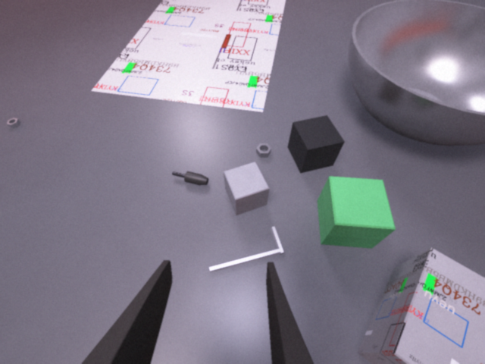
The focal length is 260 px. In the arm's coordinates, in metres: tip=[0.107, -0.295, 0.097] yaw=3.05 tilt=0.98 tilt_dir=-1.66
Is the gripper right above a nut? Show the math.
Nut: at (264, 147)
Where the gripper would land if lowered straight down: (228, 301)
Offset right in the image ≈ 0.030 m
Offset up in the image ≈ 0.141 m
Image right, in the arm's axes = (cos(yaw), sin(yaw)) = (cos(3.05), sin(3.05)) = (-0.996, 0.091)
Image up, in the arm's axes = (-sin(yaw), cos(yaw)) = (-0.091, -0.996)
Move = offset right · image right + offset up · image up = 0.030 · (-0.996, 0.091) + 0.141 · (-0.091, -0.996) = (-0.043, -0.138) m
Goal = tip + move = (0.107, -0.295) + (-0.043, -0.138) = (0.064, -0.433) m
Distance to move = √((-0.043)² + (-0.138)²) = 0.145 m
Lined up (within 0.02 m)? 0.145 ≥ 0.02, so no
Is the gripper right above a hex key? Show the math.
Hex key: at (253, 257)
Where the gripper would land if lowered straight down: (228, 301)
Offset right in the image ≈ 0.018 m
Offset up in the image ≈ 0.031 m
Image right, in the arm's axes = (cos(yaw), sin(yaw)) = (cos(3.05), sin(3.05)) = (-0.996, 0.091)
Image up, in the arm's axes = (-sin(yaw), cos(yaw)) = (-0.091, -0.996)
Move = offset right · image right + offset up · image up = 0.018 · (-0.996, 0.091) + 0.031 · (-0.091, -0.996) = (-0.021, -0.029) m
Goal = tip + move = (0.107, -0.295) + (-0.021, -0.029) = (0.086, -0.324) m
Distance to move = √((-0.021)² + (-0.029)²) = 0.036 m
Lined up (within 0.02 m)? 0.036 ≥ 0.02, so no
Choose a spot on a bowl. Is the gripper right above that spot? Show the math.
Bowl: at (425, 64)
Where the gripper would land if lowered straight down: (228, 301)
Offset right in the image ≈ 0.227 m
Offset up in the image ≈ 0.260 m
Image right, in the arm's axes = (cos(yaw), sin(yaw)) = (cos(3.05), sin(3.05)) = (-0.996, 0.091)
Image up, in the arm's axes = (-sin(yaw), cos(yaw)) = (-0.091, -0.996)
Move = offset right · image right + offset up · image up = 0.227 · (-0.996, 0.091) + 0.260 · (-0.091, -0.996) = (-0.250, -0.238) m
Goal = tip + move = (0.107, -0.295) + (-0.250, -0.238) = (-0.143, -0.533) m
Distance to move = √((-0.250)² + (-0.238)²) = 0.345 m
Lined up (within 0.02 m)? 0.345 ≥ 0.02, so no
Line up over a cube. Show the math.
Cube: at (246, 188)
Where the gripper would land if lowered straight down: (228, 301)
Offset right in the image ≈ 0.013 m
Offset up in the image ≈ 0.078 m
Image right, in the arm's axes = (cos(yaw), sin(yaw)) = (cos(3.05), sin(3.05)) = (-0.996, 0.091)
Image up, in the arm's axes = (-sin(yaw), cos(yaw)) = (-0.091, -0.996)
Move = offset right · image right + offset up · image up = 0.013 · (-0.996, 0.091) + 0.078 · (-0.091, -0.996) = (-0.020, -0.077) m
Goal = tip + move = (0.107, -0.295) + (-0.020, -0.077) = (0.087, -0.372) m
Distance to move = √((-0.020)² + (-0.077)²) = 0.080 m
Lined up before the move (within 0.02 m)? 0.080 ≥ 0.02, so no
